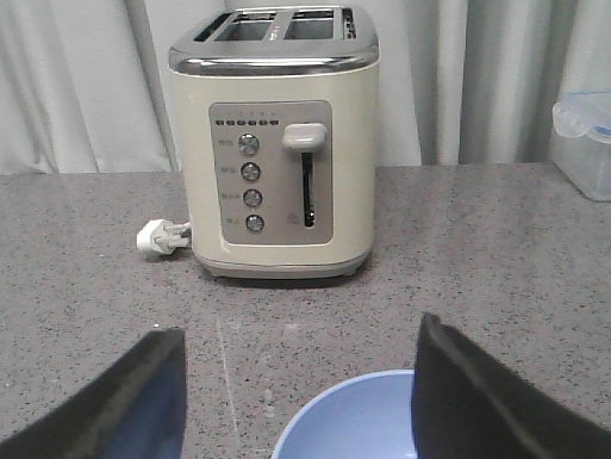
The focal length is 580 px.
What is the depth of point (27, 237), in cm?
56.3
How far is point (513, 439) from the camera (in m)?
0.08
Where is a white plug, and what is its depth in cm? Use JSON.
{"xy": [159, 237], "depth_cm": 50.0}
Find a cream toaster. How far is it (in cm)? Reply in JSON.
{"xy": [273, 93], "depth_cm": 38.4}
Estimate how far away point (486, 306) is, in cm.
43.7
